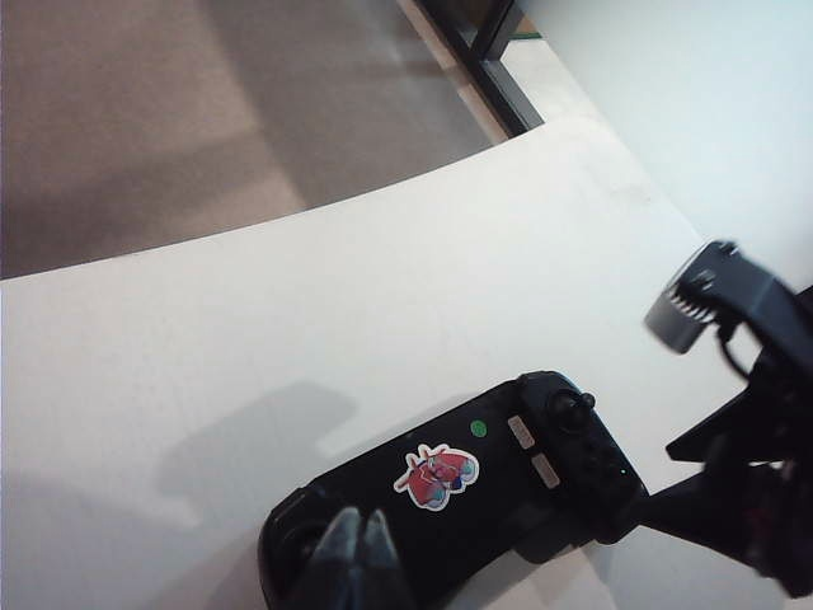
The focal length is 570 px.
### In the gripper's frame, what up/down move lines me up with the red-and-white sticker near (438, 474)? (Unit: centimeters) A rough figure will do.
down: 15 centimeters

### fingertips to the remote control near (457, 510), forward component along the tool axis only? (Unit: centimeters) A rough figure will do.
about 15 centimeters

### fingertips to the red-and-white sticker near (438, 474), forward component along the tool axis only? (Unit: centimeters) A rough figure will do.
about 17 centimeters

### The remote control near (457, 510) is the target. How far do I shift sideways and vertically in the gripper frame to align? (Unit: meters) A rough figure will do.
right: 0.03 meters, down: 0.16 meters

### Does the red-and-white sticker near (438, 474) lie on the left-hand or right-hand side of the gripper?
right

